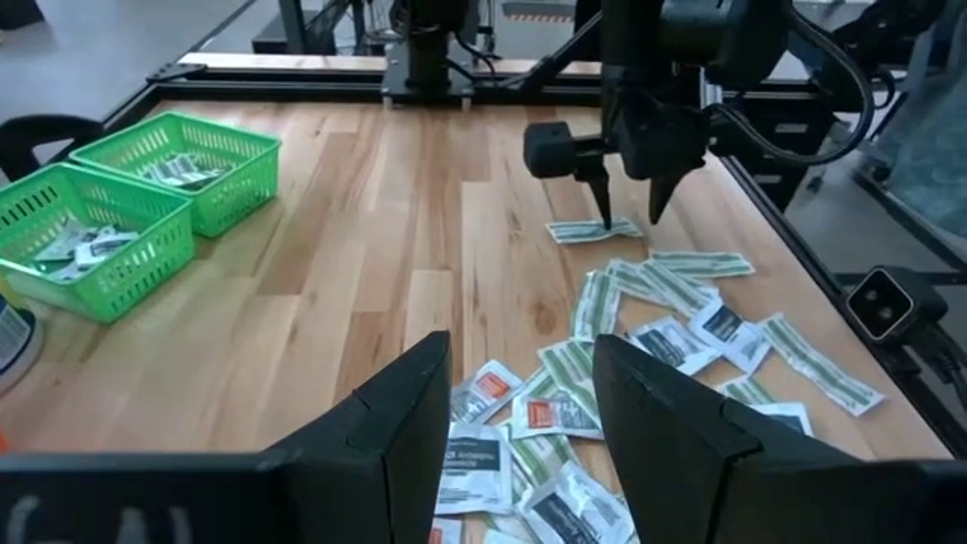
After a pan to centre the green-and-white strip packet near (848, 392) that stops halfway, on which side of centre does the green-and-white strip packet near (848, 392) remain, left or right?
Right.
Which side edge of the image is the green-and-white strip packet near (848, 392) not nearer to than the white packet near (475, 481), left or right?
Left.
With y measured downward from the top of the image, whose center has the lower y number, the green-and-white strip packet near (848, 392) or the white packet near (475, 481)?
The green-and-white strip packet.
